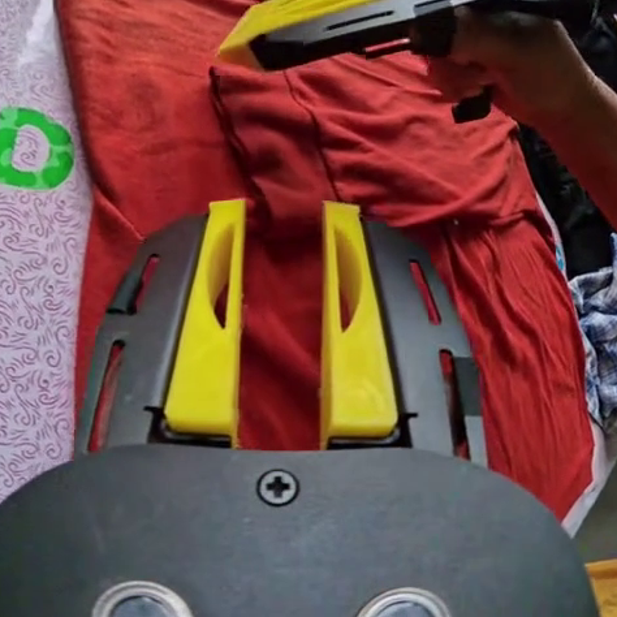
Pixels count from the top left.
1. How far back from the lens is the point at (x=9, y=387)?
About 14.6 cm.
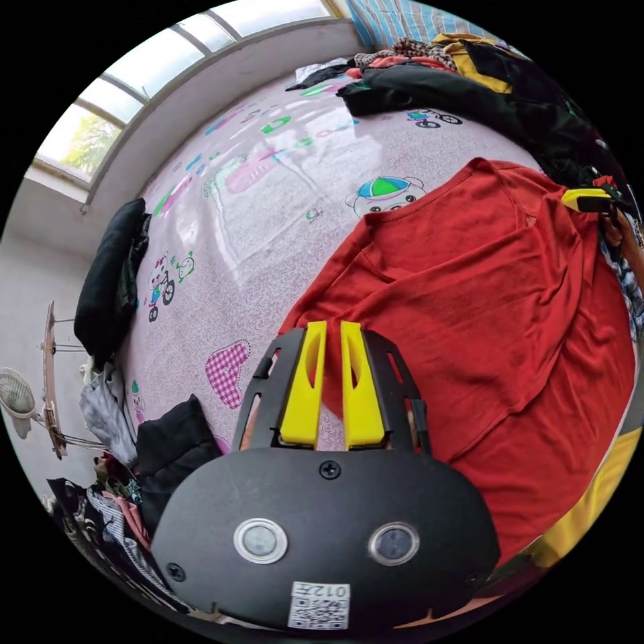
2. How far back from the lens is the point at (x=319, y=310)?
About 25.2 cm.
